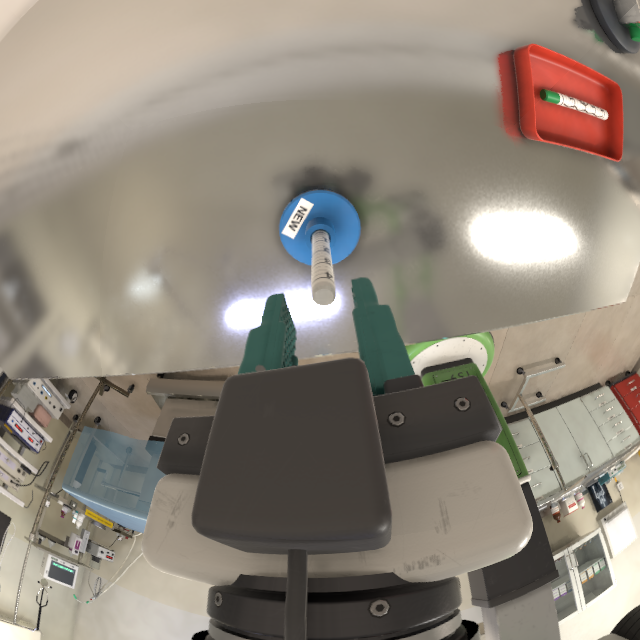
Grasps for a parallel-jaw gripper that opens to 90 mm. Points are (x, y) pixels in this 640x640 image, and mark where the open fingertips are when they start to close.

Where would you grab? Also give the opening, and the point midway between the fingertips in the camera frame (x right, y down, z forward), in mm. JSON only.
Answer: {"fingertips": [[295, 272], [349, 269]], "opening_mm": 36, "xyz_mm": [2, -33, 185]}

